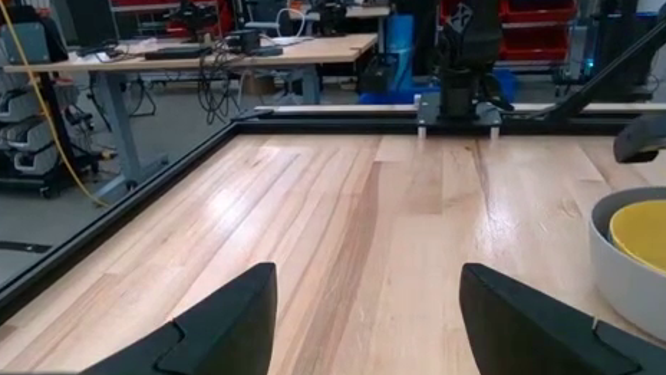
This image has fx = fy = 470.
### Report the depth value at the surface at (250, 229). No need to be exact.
Around 50 centimetres.

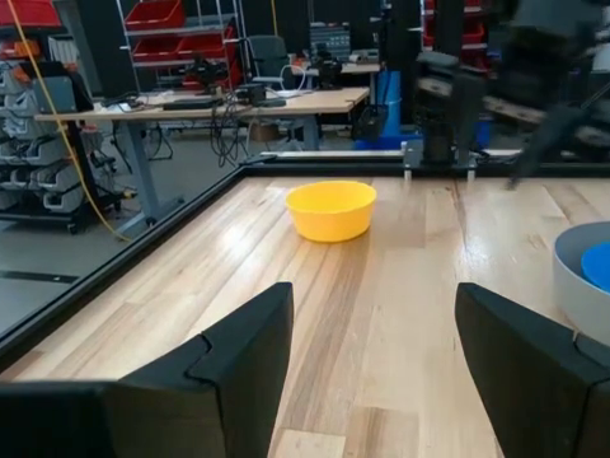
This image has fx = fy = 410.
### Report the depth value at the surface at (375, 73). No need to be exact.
Around 359 centimetres.

